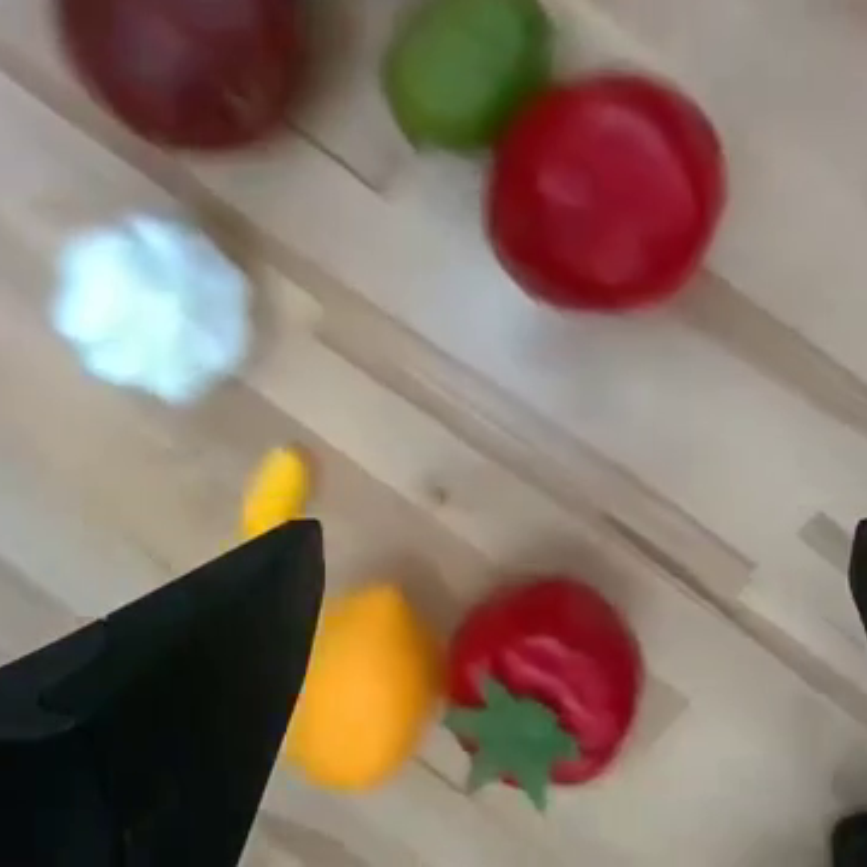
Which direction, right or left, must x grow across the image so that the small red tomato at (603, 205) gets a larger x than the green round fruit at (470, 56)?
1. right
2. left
1

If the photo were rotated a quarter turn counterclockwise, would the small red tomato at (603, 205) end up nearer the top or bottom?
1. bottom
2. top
2

